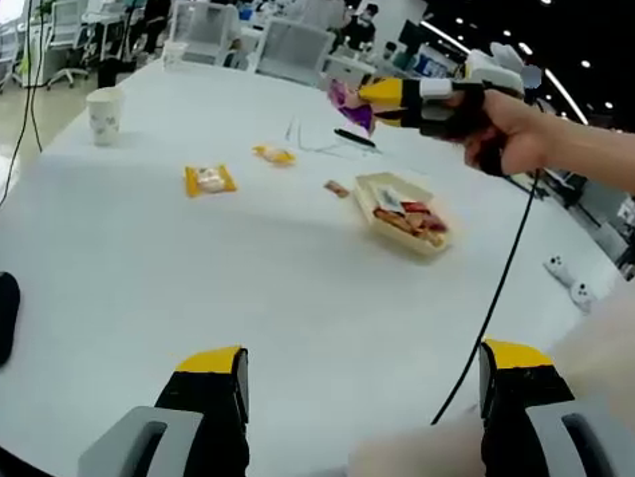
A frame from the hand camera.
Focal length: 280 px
<question>Tell me the distance from the viewpoint to the spot at column 367, row 355.</question>
<answer>11.0 inches</answer>
<question>Is it more than 5.6 inches from the camera to the spot at column 141, row 205?</question>
<answer>yes</answer>
<question>Find the distance between the spot at column 401, row 192 and the camera.</question>
<answer>22.0 inches</answer>
<question>is the camera less than 15 inches away from the spot at column 194, row 97</question>
<answer>no</answer>
<question>Give me the range from the camera to the spot at column 141, row 261.</question>
<answer>10.5 inches</answer>
<question>how about the spot at column 247, row 312, is it farther than 21 inches from the camera</question>
<answer>no</answer>
<question>What's the range from the camera to the spot at column 421, row 83?</question>
<answer>9.5 inches</answer>
